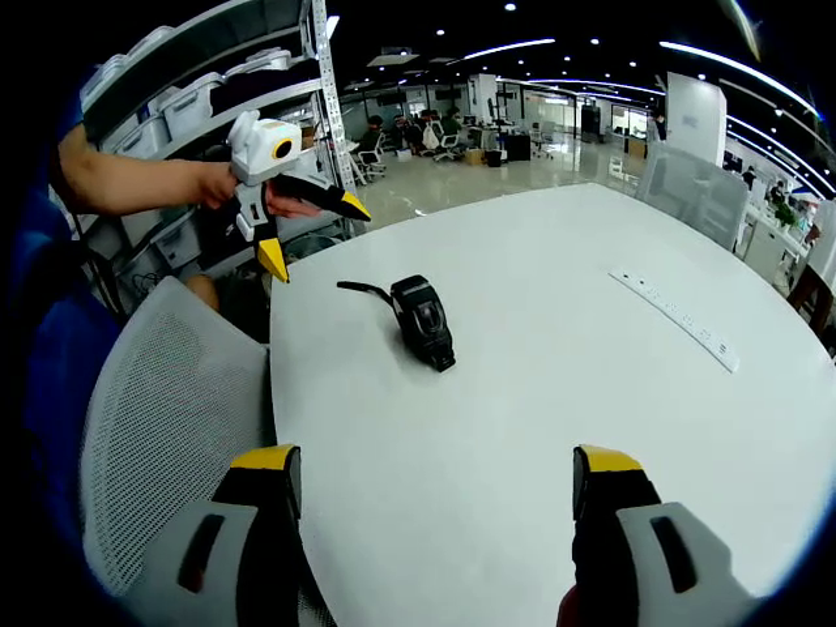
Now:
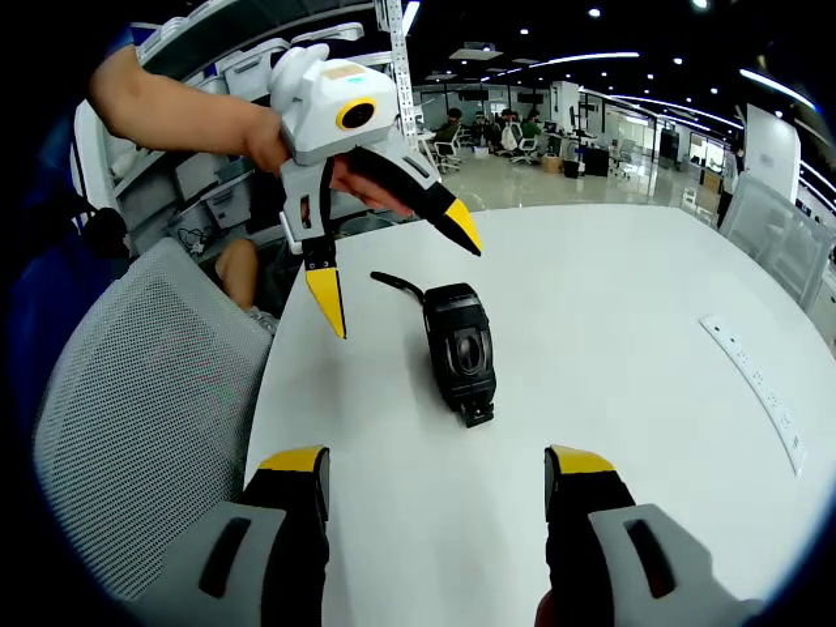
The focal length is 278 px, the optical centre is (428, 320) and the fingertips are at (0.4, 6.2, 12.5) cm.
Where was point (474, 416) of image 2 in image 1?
[442, 362]
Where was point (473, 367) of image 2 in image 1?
[435, 326]
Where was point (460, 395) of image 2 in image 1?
[429, 348]
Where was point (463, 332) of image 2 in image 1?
[423, 304]
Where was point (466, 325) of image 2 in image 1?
[425, 300]
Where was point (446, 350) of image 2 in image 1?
[414, 318]
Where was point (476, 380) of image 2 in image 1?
[437, 336]
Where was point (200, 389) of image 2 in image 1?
[218, 397]
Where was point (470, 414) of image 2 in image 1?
[439, 362]
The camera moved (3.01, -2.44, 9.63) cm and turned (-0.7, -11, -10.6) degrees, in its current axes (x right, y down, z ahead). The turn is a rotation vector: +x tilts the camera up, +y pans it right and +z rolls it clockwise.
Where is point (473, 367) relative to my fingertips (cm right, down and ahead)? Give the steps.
Same point in image 1: (435, 326)
Lens distortion: small
Without the rotation = (435, 326) rotated by (0.7, 11, 10.6) degrees = (488, 329)
Parallax in y = 329 − 367 = -38 px
Pixels from centre = 329 − 320 = 9 px
Depth = (focal length × move down − pixels from centre × move ahead) / parallax = (278 × (-2.44) − 9 × 9.63) / (-38) = (-678.32 − 86.67) / (-38) = -764.99 / (-38) = 20.1 cm
Right of the camera = (x − centre x) × depth / focal length = (473 − 428) × 20.1 / 278 = 3.3 cm
Down from the camera = (y − centre y) × depth / focal length = (367 − 320) × 20.1 / 278 = 3.4 cm
Offset = (right, down, depth) − fingertips = (3.3, 3.4, 20.1) − (0.4, 6.2, 12.5) = (2.9, -2.8, 7.6) cm
Between the fingers? no
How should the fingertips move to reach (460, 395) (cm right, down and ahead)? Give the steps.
Same point in image 1: (429, 348)
Lens distortion: small
Without the rotation = (429, 348) rotated by (0.7, 11, 10.6) degrees = (478, 350)
Parallax in y = 350 − 395 = -45 px
Pixels from centre = 350 − 320 = 30 px
Depth = (focal length × move down − pixels from centre × move ahead) / parallax = (278 × (-2.44) − 30 × 9.63) / (-45) = (-678.32 − 288.9) / (-45) = -967.22 / (-45) = 21.5 cm
Right of the camera ≈ 2.5 cm
Down from the camera ≈ 6.0 cm
Offset = (right, down, depth) − fingertips = (2.5, 6.0, 21.5) − (0.4, 6.2, 12.5) = (2.1, -0.2, 9.0) cm
Between the fingers? no
